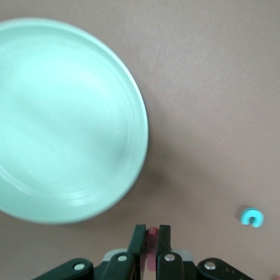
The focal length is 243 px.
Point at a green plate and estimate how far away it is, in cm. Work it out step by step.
Location: (45, 121)
Edge pixels: (56, 21), (56, 224)
Apparent size = 224 - 21 = 203 px
Real size ≈ 19.8 cm
Depth = focal length * real size / apparent size = 243 * 19.8 / 203 = 23.7 cm
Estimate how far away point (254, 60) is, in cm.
25.5
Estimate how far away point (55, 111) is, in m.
0.251
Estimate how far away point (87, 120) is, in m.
0.255
